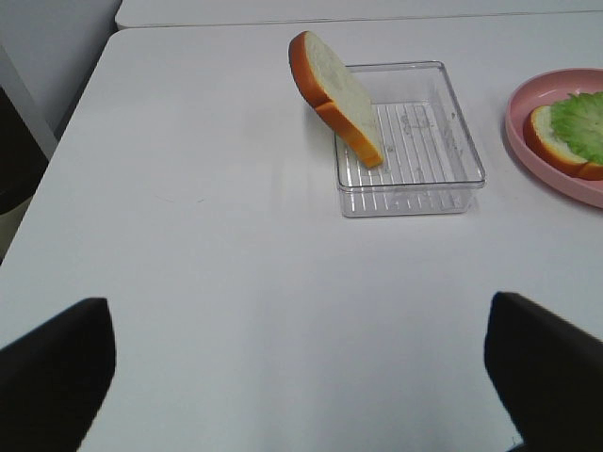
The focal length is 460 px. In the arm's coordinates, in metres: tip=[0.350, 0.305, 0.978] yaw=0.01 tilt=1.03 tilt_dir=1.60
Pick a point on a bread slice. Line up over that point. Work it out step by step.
Bread slice: pixel (325, 82)
Going straight down, the gripper lands: below the image
Error right in the image: about 0.023 m
Error up in the image: about 0.310 m
Image right, in the arm's axes = (cos(yaw), sin(yaw)) = (cos(0.01), sin(0.01)) = (1.000, 0.010)
Image up, in the arm's axes = (-sin(yaw), cos(yaw)) = (-0.010, 1.000)
Move = error right * image right + error up * image up = 0.023 * (1.000, 0.010) + 0.310 * (-0.010, 1.000) = (0.020, 0.310) m
New position = tip + move = (0.350, 0.305) + (0.020, 0.310) = (0.370, 0.615) m
Length of the move = sqrt(0.020^2 + 0.310^2) = 0.311 m
Lined up before the move (within 0.02 m)? 0.311 >= 0.02, so no
